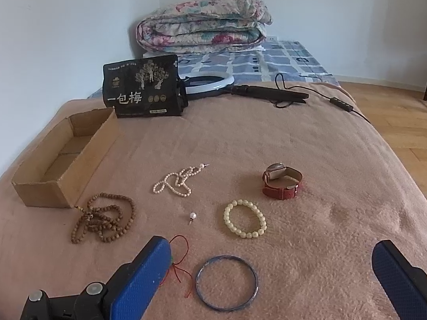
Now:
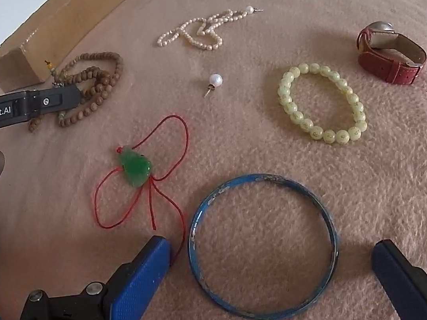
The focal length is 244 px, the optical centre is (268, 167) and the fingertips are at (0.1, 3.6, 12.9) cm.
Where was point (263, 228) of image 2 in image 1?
[225, 276]
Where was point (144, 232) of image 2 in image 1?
[175, 286]
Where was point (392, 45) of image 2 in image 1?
[284, 174]
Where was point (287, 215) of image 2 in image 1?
[234, 270]
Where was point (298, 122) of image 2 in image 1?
[234, 231]
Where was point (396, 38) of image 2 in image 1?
[285, 170]
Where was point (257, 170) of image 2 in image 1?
[219, 254]
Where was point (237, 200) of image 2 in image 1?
[213, 267]
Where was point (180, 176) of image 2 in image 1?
[186, 261]
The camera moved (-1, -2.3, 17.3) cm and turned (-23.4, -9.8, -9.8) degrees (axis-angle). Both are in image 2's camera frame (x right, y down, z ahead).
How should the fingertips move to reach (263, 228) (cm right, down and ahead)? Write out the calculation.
Same point in image 1: (225, 276)
Lens distortion: too large to triangulate
Depth: about 11.2 cm
Right of the camera = (x - centre x) * depth / focal length = (263 - 268) * 11.2 / 244 = -0.2 cm
Down from the camera = (y - centre y) * depth / focal length = (228 - 167) * 11.2 / 244 = 2.8 cm
Offset = (right, down, depth) - fingertips = (-0.2, 2.8, 11.2) - (0.1, 3.6, 12.9) = (-0.3, -0.8, -1.7) cm
Between the fingers? maybe
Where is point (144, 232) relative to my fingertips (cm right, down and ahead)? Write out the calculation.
Same point in image 1: (175, 286)
Lens distortion: too large to triangulate
Depth: about 10.9 cm
Right of the camera: about -6.3 cm
Down from the camera: about 3.3 cm
Offset = (right, down, depth) - fingertips = (-6.3, 3.3, 10.9) - (0.1, 3.6, 12.9) = (-6.4, -0.3, -2.0) cm
Between the fingers? no
